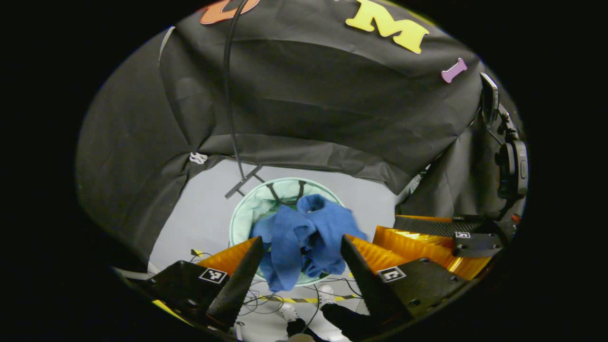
[request] From the camera's point of view, how much farther is the surface at (409, 162) than the surface at (220, 85)?
[reply] 317mm
[request] How far does the camera sit from the surface at (383, 273)?
[reply] 65mm
[request] Which one is closer to the lens, the surface at (396, 99) or the surface at (389, 195), in this image?
[reply] The surface at (396, 99)
[request] For this image, determine the depth of the surface at (211, 108).
[reply] 572mm
[request] How far into the scene is the surface at (422, 171), counting from the camera?
[reply] 815mm
